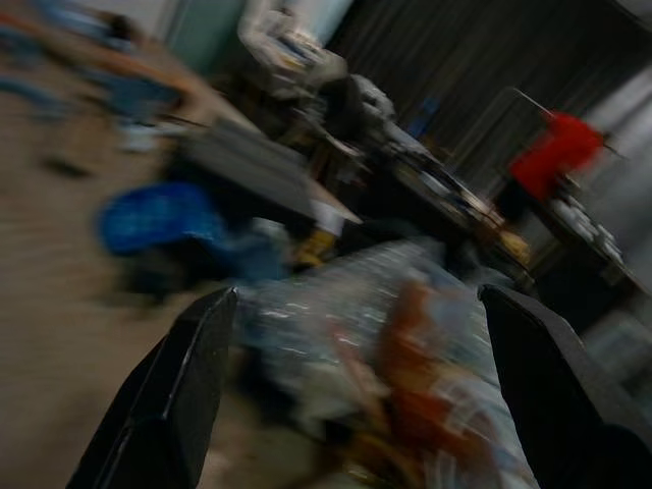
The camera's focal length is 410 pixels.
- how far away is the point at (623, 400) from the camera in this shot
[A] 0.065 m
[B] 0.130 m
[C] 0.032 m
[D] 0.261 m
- [A]
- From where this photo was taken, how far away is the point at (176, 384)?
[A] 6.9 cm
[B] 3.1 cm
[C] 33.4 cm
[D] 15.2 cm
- [A]
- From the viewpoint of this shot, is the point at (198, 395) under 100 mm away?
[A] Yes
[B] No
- [A]
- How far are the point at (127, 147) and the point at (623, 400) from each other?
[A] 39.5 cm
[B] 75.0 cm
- [A]
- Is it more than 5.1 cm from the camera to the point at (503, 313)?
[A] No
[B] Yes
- [B]
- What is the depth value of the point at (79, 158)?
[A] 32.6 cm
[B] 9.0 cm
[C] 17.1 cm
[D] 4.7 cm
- [A]
